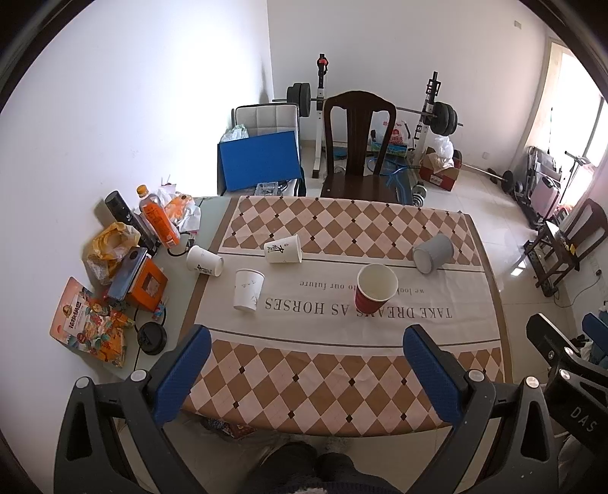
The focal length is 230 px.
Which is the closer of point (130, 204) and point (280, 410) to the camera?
point (280, 410)

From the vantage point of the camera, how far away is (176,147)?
0.761m

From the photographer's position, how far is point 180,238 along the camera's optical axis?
691 millimetres

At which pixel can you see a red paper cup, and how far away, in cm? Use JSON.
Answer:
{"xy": [374, 288], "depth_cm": 51.0}

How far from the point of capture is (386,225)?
2.300 ft

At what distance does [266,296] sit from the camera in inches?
22.41

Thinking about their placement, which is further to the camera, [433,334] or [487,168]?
[487,168]

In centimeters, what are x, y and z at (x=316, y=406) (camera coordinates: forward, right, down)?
(41.4, 2.3, 30.9)

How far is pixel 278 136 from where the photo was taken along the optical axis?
1.181 m

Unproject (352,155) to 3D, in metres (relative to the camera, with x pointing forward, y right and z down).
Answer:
(1.291, 0.279, -0.612)

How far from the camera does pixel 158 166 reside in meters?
0.681

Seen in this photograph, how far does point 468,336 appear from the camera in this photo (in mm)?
477

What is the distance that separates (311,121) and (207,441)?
266.1 cm

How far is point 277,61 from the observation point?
5.386 feet

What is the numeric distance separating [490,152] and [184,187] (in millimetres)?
3122

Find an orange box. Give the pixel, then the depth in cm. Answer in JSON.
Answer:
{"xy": [146, 283], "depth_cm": 50.3}

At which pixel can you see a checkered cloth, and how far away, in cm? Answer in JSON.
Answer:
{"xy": [342, 227], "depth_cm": 69.7}

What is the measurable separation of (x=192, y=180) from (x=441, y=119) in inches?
77.73

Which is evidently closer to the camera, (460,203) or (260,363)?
(260,363)

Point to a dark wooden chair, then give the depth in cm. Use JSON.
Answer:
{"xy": [359, 151], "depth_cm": 126.9}

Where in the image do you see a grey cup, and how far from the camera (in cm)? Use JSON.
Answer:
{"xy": [432, 253], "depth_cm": 54.0}

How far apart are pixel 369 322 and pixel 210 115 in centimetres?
116.6

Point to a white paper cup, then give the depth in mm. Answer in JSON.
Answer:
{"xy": [283, 249], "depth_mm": 581}
